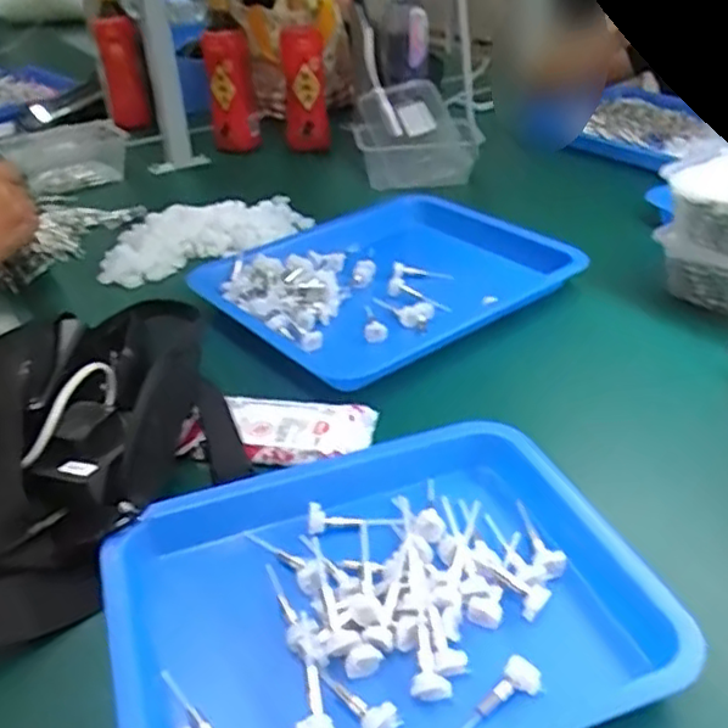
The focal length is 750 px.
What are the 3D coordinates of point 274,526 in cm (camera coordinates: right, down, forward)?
(-5.8, 10.6, 49.2)

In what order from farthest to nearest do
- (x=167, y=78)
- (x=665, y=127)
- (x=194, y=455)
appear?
(x=665, y=127), (x=167, y=78), (x=194, y=455)

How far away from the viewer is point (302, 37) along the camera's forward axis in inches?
45.18

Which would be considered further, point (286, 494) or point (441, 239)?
point (441, 239)

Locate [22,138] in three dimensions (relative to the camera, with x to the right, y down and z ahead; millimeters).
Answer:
(-529, -350, 1169)

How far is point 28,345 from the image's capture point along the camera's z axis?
23.66 inches

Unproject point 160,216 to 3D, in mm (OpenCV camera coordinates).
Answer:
(-246, -179, 912)

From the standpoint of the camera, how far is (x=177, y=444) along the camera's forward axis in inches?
21.48

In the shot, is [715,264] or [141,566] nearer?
[141,566]

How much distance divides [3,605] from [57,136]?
91.3cm

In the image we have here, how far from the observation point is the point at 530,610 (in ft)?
1.387

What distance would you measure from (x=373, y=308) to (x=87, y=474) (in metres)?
0.330

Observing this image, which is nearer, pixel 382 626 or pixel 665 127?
pixel 382 626

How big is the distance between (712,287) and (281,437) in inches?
17.26

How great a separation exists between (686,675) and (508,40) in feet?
4.793

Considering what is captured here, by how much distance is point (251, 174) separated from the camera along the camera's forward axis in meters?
1.158

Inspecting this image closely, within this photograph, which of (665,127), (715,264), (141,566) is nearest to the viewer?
(141,566)

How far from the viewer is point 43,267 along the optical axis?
2.733 ft

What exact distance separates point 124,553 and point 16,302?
41.8 cm

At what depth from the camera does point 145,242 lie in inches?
32.79

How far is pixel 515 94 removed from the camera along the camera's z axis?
1617mm

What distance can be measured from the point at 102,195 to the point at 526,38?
0.955 m

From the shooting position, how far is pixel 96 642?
0.434 m
